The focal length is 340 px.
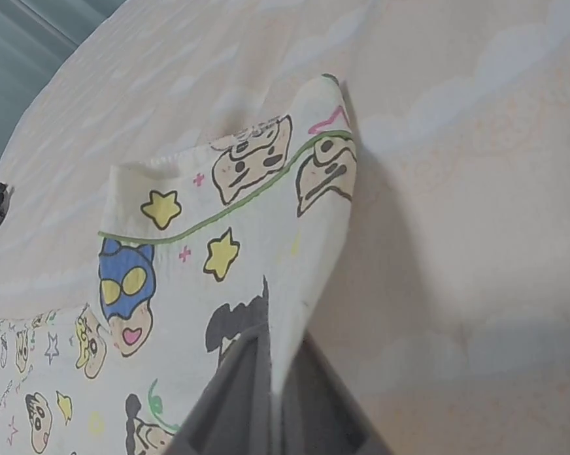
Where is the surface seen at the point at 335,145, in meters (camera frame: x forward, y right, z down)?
(0.114, 0.017, -0.028)

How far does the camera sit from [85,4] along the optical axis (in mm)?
1082

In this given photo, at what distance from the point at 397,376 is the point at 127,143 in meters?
0.293

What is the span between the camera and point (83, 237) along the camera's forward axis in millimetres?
270

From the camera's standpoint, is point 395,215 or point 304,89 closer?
point 395,215

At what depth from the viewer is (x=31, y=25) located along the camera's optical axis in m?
1.089

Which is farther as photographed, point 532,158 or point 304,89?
point 304,89

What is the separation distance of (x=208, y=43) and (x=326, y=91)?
0.641 feet

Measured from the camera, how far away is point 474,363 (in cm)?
8.1

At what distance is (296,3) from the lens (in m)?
0.184

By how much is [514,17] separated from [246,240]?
121 millimetres

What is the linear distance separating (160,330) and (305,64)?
146mm

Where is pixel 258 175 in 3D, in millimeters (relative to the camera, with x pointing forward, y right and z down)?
(136, -11, -21)

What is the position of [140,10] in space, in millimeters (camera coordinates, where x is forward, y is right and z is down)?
(580, -309, -447)

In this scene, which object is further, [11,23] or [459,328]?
[11,23]

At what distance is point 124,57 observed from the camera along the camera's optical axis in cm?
46.7

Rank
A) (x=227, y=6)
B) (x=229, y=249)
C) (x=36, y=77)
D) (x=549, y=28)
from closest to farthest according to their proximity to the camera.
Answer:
(x=549, y=28)
(x=229, y=249)
(x=227, y=6)
(x=36, y=77)

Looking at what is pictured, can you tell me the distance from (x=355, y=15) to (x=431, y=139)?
83 millimetres

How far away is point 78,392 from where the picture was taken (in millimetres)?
177

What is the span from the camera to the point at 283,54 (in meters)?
0.176

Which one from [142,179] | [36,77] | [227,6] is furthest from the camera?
[36,77]

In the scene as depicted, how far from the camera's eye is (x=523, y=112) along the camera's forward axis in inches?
3.16

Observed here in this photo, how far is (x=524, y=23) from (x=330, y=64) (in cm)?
8.8
